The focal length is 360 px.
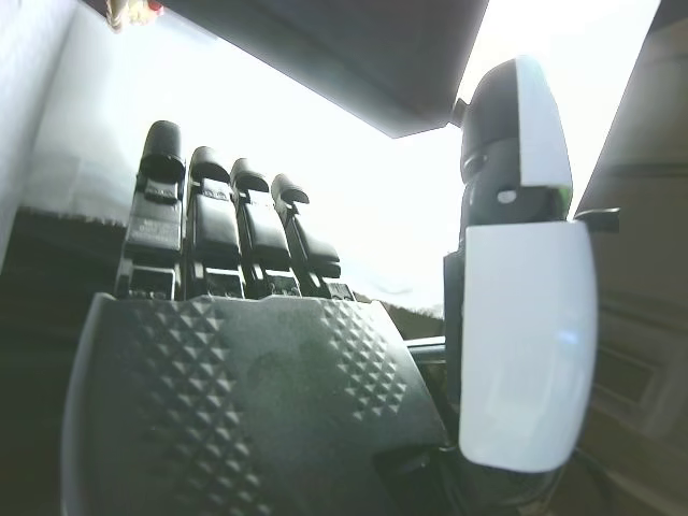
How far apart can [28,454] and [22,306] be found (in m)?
0.204

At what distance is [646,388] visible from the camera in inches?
58.52

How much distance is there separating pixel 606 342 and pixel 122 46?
1924 mm

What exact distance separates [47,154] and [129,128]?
8.2cm

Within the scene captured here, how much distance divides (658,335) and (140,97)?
1.917 meters

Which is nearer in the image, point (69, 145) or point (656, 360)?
point (69, 145)

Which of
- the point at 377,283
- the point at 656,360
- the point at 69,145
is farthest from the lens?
the point at 656,360

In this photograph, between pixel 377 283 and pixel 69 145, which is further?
pixel 377 283

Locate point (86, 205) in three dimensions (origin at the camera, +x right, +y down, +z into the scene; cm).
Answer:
(-29.4, -8.5, 38.4)

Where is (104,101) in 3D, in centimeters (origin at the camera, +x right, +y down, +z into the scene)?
(-25.4, -18.5, 35.4)

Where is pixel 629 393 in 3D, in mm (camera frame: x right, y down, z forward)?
(1193, 480, 1523)

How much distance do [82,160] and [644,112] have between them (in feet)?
6.696

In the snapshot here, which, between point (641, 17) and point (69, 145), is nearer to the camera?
point (69, 145)

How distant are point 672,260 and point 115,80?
1932mm

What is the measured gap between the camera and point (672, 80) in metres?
1.455

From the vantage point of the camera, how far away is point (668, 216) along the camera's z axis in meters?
1.476

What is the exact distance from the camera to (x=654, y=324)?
1490 millimetres

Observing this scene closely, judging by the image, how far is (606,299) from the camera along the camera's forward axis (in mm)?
1614

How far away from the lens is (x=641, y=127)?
5.041 feet

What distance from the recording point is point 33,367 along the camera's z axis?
19.17 inches

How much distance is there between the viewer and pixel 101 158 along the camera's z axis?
372 mm

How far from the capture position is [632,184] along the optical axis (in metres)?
1.562

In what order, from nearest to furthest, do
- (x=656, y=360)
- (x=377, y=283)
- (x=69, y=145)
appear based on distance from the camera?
(x=69, y=145), (x=377, y=283), (x=656, y=360)
